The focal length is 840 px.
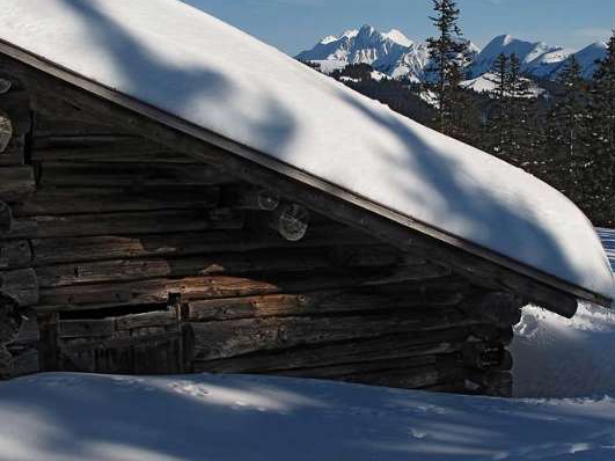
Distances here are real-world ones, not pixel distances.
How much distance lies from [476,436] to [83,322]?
314 centimetres

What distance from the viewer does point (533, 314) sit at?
11582 millimetres

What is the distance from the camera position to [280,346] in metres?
7.27

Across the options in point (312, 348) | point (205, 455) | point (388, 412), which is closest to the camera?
point (205, 455)

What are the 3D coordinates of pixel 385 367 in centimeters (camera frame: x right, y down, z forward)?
(72, 128, 778)

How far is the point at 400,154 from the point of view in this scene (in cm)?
708

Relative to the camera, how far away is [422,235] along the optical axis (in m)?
6.61

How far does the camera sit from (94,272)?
6.62m

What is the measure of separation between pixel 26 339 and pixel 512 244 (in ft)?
12.7

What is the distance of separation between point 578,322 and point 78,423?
318 inches

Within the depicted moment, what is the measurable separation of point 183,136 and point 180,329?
1789 mm

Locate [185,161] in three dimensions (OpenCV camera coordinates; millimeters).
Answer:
(-972, -554, 6756)

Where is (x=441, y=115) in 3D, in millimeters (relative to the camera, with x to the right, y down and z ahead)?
(6670, -5720, 41102)

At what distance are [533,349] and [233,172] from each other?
578 centimetres

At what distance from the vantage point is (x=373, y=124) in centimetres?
740

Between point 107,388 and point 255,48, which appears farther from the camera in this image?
point 255,48

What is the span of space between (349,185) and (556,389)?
4497mm

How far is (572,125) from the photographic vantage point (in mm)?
47332

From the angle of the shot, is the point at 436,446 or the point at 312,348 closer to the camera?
the point at 436,446

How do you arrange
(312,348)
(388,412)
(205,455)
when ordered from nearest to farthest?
(205,455), (388,412), (312,348)

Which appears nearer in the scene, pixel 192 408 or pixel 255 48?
pixel 192 408

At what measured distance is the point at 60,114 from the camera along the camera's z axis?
6287mm

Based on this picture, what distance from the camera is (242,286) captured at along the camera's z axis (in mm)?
7132
